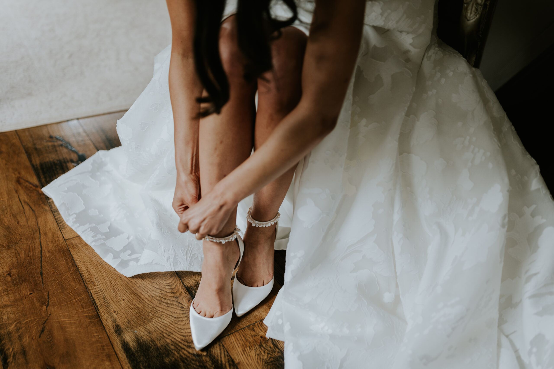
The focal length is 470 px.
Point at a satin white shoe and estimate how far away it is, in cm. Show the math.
Position in the image: (217, 323)
Edge pixels: (199, 349), (236, 227)
Size in pixels = √((236 − 199)² + (349 − 227)²) = 127 px
Physical size ≈ 22.5 cm
Distance = focal length × physical size / size in pixels = 470 × 22.5 / 127 = 83.3 cm
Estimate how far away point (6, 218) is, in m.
1.057
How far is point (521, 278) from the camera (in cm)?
77.5
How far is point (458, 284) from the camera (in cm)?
73.2
